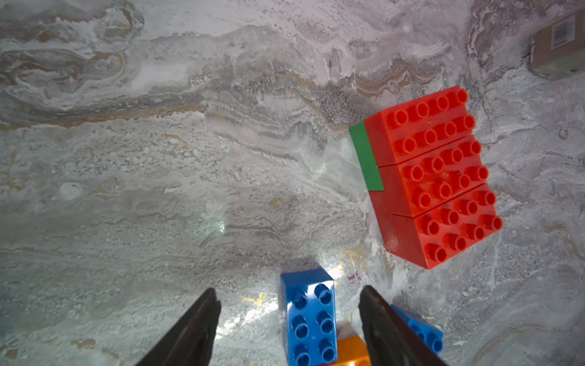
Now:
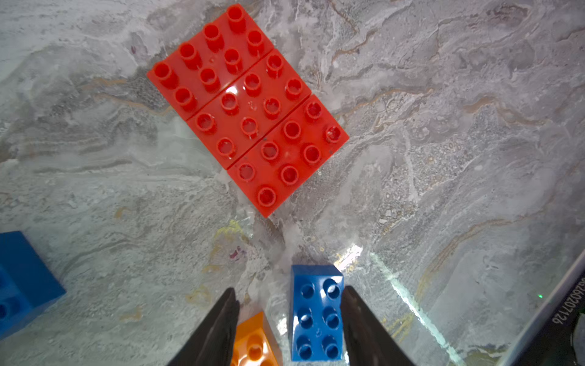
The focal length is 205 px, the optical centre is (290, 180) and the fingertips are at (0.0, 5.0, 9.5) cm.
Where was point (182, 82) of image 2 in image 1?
[408, 131]
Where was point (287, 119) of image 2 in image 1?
[468, 195]
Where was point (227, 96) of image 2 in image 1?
[437, 158]
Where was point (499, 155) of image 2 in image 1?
[555, 274]
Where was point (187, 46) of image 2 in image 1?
[423, 106]
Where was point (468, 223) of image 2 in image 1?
[520, 320]
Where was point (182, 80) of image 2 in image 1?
[409, 129]
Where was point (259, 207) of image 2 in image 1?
[432, 260]
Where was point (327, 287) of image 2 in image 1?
[432, 339]
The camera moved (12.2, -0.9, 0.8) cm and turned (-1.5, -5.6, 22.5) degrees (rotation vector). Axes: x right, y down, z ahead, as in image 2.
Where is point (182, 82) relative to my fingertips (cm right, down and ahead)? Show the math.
In image 1: (408, 131)
Lens distortion: small
With the camera's turn undone = (408, 131) rotated by (1.5, 5.6, -22.5) degrees = (406, 74)
Disparity in x = 406 - 182 = 224 px
Pixels from centre = 406 - 290 = 116 px
Depth = (focal length * move right - pixels from centre * move ahead) / disparity = (205 * 12.2 - 116 * 0.8) / 224 = (2501 - 92.8) / 224 = 2408.2 / 224 = 10.8 cm
Right of the camera: about -5.7 cm
Down from the camera: about -4.8 cm
From the fingertips = (right, down, depth) - fingertips = (-5.7, -4.8, 10.8) - (0.0, 5.0, 9.5) = (-5.7, -9.8, 1.3) cm
Is that point where the fingertips would close? no
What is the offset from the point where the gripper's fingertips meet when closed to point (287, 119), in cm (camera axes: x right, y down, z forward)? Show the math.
In image 1: (468, 195)
Lens distortion: small
With the camera's turn undone = (468, 195) rotated by (1.5, 5.6, -22.5) degrees = (497, 111)
Disparity in x = 497 - 287 = 210 px
Pixels from centre = 497 - 290 = 207 px
Depth = (focal length * move right - pixels from centre * move ahead) / disparity = (205 * 12.2 - 207 * 0.8) / 210 = (2501 - 165.6) / 210 = 2335.4 / 210 = 11.1 cm
Right of the camera: about -0.2 cm
Down from the camera: about -3.1 cm
From the fingertips = (right, down, depth) - fingertips = (-0.2, -3.1, 11.1) - (0.0, 5.0, 9.5) = (-0.2, -8.1, 1.6) cm
Is that point where the fingertips would close? no
